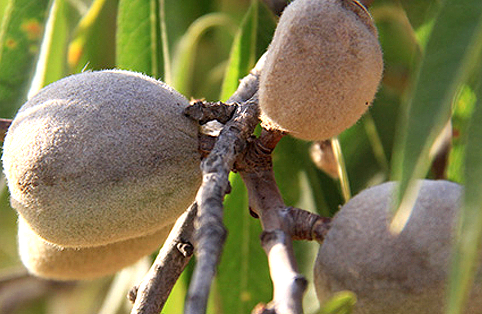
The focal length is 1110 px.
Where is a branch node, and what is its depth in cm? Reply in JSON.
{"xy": [209, 111], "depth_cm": 18.8}
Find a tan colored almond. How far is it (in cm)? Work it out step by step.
Position in the image: (82, 257)
Opposite edges: (21, 257), (161, 244)
Apparent size = sqrt((161 - 21)^2 + (257 - 244)^2) = 141 px
Actual size: about 2.6 cm
Distance from the camera = focal length * actual size / apparent size = 1110 * 2.6 / 141 = 20.5 cm
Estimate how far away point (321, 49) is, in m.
0.177
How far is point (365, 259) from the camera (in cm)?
17.9
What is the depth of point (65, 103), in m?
0.187
